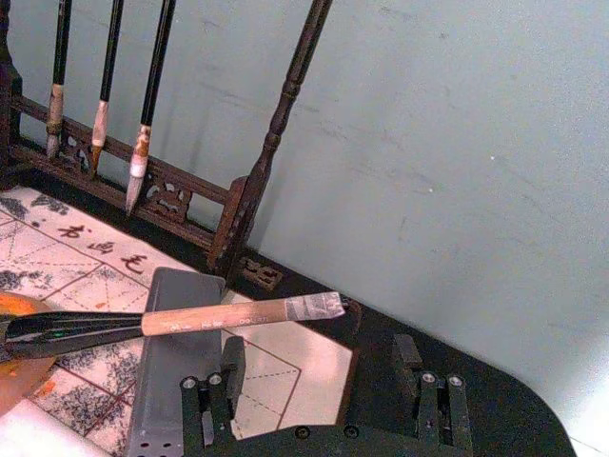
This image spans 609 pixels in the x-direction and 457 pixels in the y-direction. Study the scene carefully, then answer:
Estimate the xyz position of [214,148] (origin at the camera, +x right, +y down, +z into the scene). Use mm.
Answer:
(-102, -94, 436)

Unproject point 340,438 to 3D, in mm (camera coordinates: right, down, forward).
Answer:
(10, 56, 99)

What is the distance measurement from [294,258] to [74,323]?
274 millimetres

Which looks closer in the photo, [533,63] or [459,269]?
[533,63]

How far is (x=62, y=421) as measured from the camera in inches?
8.57

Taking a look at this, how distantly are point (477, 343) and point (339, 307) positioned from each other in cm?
30.3

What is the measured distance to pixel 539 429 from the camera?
36.3 cm

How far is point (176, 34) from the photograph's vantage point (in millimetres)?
402

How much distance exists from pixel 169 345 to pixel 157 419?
4.6 centimetres

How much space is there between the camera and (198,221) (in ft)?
1.54

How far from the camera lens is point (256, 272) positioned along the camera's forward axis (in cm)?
41.6

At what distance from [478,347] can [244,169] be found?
343 mm

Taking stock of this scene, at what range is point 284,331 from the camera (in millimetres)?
350

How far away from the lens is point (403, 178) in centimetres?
38.9

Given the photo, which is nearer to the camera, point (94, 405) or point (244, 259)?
point (94, 405)

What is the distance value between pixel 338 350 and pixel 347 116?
23.2 cm

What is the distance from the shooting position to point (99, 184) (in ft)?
1.12

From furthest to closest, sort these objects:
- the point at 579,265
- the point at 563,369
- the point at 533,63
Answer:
the point at 563,369, the point at 579,265, the point at 533,63

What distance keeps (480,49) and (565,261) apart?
225 mm

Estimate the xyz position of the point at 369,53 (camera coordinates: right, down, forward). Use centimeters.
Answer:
(6.4, -16.7, 35.5)

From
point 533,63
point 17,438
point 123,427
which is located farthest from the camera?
point 533,63

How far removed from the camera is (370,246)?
1.397 ft

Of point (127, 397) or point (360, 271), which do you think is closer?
point (127, 397)
